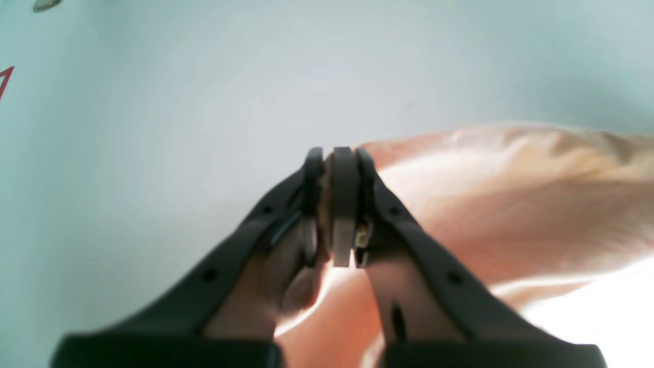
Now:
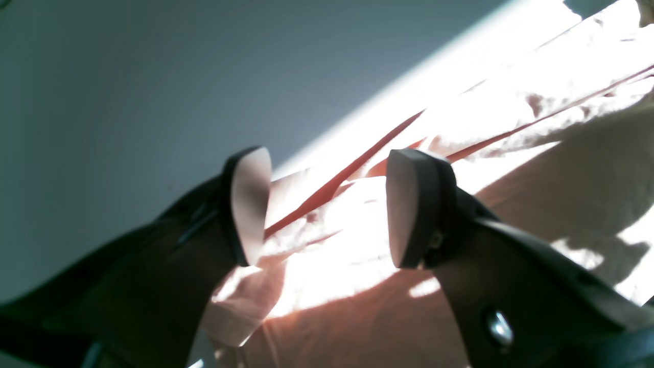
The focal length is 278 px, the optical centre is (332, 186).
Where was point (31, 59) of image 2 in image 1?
[63, 93]
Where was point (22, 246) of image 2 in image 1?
out of view
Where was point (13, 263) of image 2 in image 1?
out of view
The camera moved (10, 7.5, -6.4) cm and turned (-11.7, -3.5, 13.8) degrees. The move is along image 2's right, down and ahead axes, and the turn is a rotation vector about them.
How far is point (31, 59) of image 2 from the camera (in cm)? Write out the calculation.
In image 1: (63, 93)
Lens distortion: too large to triangulate
Depth by eye ~ 33.4 cm
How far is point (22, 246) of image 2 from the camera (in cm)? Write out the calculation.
In image 1: out of view, so can't triangulate
Depth by eye ~ 26.1 cm
